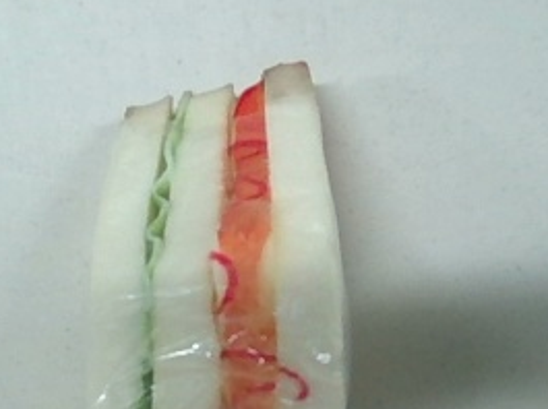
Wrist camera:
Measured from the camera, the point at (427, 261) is 20.8 cm away.
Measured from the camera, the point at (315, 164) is 16.3 cm away.
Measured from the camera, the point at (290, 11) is 20.7 cm away.
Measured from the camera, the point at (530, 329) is 20.8 cm away.
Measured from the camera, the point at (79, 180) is 21.0 cm away.
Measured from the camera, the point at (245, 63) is 20.8 cm away.
